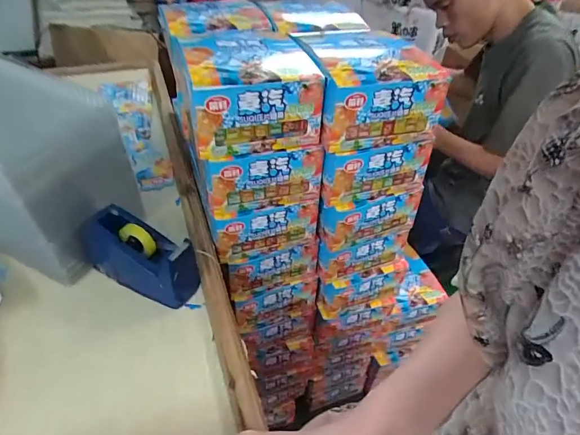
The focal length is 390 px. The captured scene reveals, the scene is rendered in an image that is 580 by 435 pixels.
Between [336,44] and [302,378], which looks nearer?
[336,44]

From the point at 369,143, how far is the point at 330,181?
72 mm

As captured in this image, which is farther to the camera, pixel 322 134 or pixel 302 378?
pixel 302 378

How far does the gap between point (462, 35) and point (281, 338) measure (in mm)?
794

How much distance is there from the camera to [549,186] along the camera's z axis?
0.678 ft

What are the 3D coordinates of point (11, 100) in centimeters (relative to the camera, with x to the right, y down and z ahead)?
(-29.9, -12.6, 42.0)

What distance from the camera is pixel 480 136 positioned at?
0.926 meters

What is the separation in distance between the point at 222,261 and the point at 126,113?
43.4 cm

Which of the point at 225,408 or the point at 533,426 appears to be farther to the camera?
the point at 225,408

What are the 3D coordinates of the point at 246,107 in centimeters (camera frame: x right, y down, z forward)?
(-4.9, -12.3, 44.0)

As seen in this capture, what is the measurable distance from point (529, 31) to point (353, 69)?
57.9 centimetres

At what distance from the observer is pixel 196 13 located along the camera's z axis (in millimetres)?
624

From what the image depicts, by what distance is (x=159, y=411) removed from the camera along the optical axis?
394 millimetres

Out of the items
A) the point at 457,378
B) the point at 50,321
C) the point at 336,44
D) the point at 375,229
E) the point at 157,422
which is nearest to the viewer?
the point at 457,378

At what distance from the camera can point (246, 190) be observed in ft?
1.672

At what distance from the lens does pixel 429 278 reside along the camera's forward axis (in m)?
0.905

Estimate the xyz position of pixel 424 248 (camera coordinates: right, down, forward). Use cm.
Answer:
(41.2, 9.4, 119.7)

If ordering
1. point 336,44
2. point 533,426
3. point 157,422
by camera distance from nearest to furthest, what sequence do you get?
1. point 533,426
2. point 157,422
3. point 336,44

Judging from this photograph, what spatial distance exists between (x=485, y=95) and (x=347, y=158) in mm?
560

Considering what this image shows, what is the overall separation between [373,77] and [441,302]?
1.928 ft

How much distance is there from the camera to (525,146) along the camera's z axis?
241mm

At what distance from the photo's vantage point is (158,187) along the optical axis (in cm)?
64.7

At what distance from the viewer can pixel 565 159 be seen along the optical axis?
0.199m
